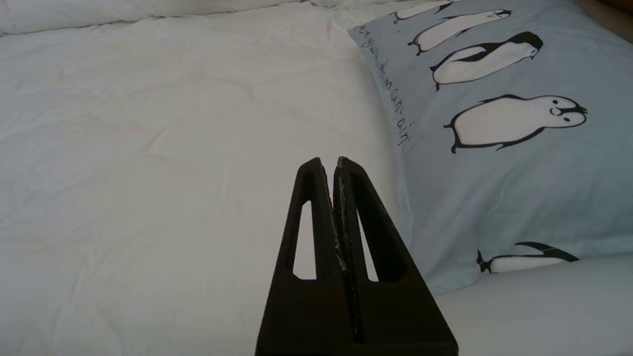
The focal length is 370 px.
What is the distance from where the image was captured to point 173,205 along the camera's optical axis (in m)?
0.49

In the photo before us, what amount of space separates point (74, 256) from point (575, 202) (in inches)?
20.83

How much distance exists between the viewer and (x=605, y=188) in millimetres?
309

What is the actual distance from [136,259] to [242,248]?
12.4 centimetres

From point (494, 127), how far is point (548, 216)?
96 mm

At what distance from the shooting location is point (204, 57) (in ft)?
2.78

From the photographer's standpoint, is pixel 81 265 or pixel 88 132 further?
pixel 88 132

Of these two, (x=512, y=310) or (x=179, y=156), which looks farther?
(x=179, y=156)

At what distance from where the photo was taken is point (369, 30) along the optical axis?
0.68 m

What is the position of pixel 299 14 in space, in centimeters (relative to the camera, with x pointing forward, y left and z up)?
(101.6, 4.8, 45.1)

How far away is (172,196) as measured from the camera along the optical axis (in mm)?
500

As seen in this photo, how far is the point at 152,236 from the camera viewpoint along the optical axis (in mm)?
449

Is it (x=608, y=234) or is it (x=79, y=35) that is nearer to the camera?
(x=608, y=234)

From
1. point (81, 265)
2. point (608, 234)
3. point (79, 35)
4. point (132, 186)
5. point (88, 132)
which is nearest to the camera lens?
point (608, 234)

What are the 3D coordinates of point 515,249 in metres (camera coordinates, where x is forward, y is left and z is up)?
(0.331, -0.177, -0.064)

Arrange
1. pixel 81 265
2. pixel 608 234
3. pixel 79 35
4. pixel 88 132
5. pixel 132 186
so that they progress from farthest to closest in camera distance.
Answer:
pixel 79 35 > pixel 88 132 > pixel 132 186 > pixel 81 265 > pixel 608 234

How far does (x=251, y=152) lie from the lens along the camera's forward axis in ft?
1.86

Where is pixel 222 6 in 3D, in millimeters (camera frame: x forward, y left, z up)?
(1039, 268, 487)

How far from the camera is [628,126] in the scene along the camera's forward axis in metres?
0.33

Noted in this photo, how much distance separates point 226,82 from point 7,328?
0.53m

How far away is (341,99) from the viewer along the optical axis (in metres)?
0.67

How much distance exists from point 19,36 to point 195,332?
1.12 meters

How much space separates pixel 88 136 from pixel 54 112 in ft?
0.47
